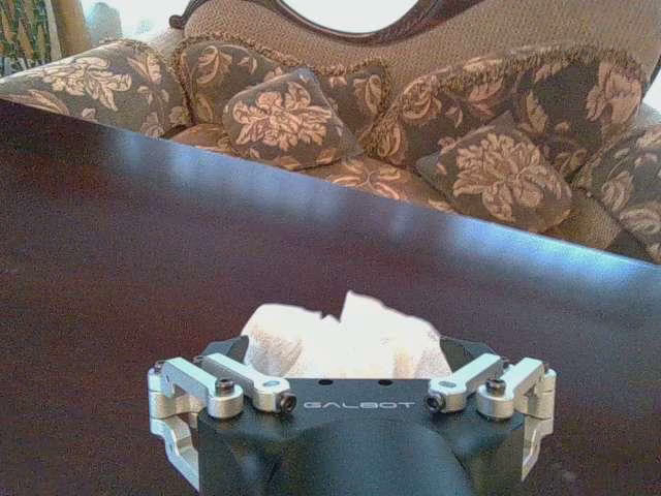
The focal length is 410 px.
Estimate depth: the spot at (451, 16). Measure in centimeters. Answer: 132.8
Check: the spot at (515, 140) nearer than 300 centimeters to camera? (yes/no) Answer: Yes.
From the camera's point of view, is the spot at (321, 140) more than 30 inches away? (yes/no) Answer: Yes.
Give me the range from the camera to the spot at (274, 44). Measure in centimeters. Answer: 136.5
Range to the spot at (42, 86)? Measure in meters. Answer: 0.948
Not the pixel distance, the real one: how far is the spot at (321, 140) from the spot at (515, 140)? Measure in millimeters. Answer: 565
